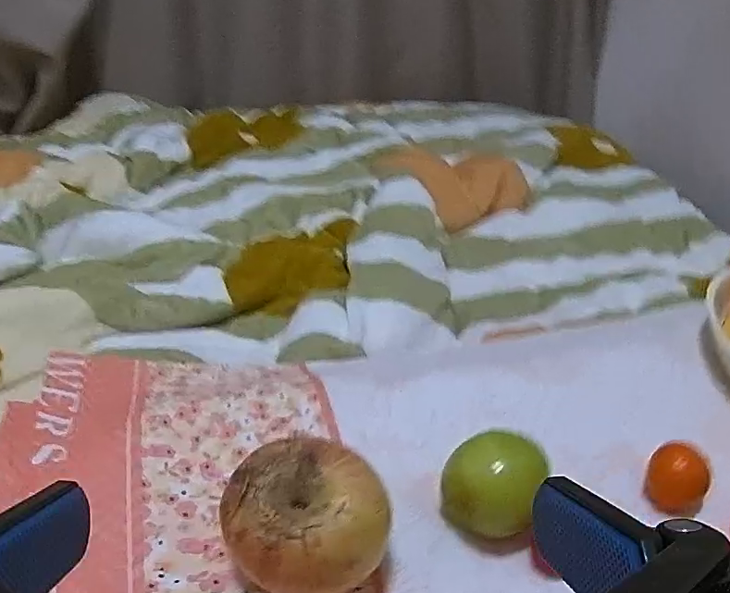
[request] Which is the more faraway one, the yellowish blotchy apple located at [305, 517] or the spot at pixel [484, 216]?
[reply] The spot at pixel [484, 216]
[request] Give me the direct distance from the spot at pixel [671, 1] to the yellowish blotchy apple located at [305, 517].
[reply] Approximately 130.5 cm
[request] The spot at pixel [23, 75] — depth?
[reply] Approximately 117.7 cm
[request] The spot at pixel [154, 67] is it farther from camera than the spot at pixel [427, 165]?
[reply] Yes
[request] Depth to the spot at pixel [41, 265], please.
[reply] Approximately 84.2 cm
[request] What distance separates the spot at pixel [23, 75] from the spot at pixel [154, 67]?
[reply] Approximately 27.7 cm
[request] In this image, which is closer: the spot at pixel [671, 1] or the spot at pixel [402, 34]?
[reply] The spot at pixel [671, 1]
